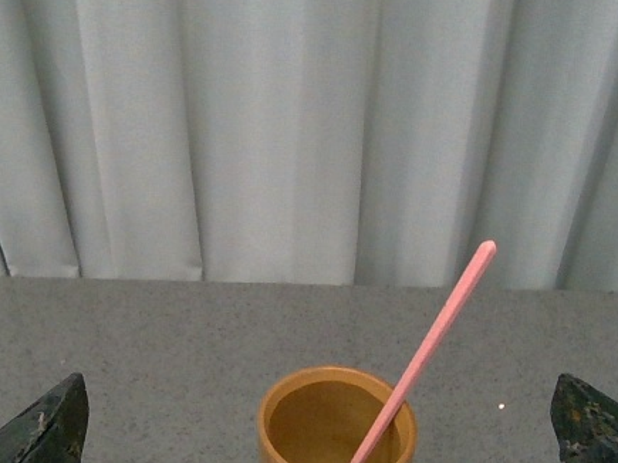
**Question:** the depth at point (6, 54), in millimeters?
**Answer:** About 490mm

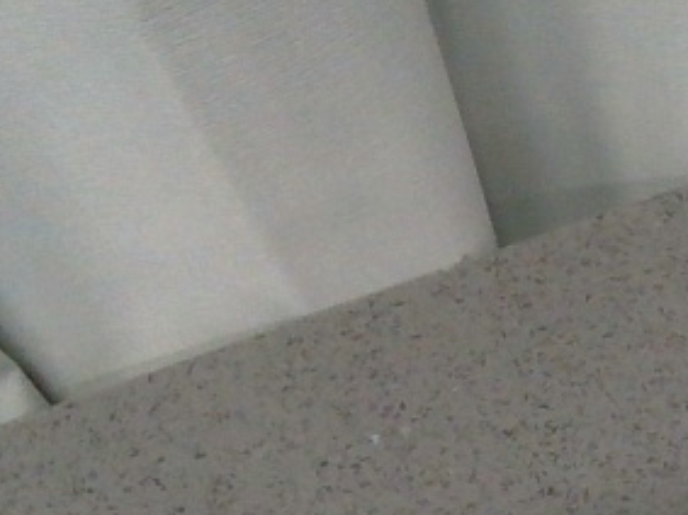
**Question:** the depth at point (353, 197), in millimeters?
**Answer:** About 309mm

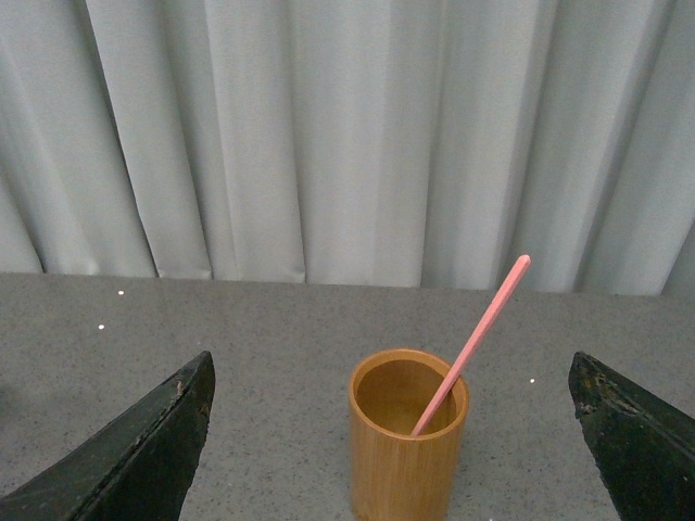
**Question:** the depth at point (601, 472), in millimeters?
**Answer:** About 89mm

